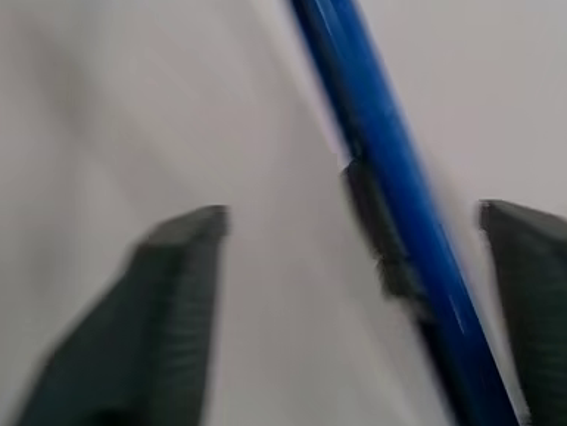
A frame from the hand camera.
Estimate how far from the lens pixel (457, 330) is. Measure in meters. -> The camera is 0.09 meters from pixel (457, 330).
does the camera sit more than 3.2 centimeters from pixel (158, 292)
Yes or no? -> yes
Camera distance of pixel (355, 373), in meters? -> Roughly 0.11 meters from the viewpoint.
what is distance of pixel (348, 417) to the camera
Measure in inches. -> Approximately 5 inches.
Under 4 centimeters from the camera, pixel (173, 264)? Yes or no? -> no
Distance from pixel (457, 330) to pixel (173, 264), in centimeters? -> About 4 centimeters.
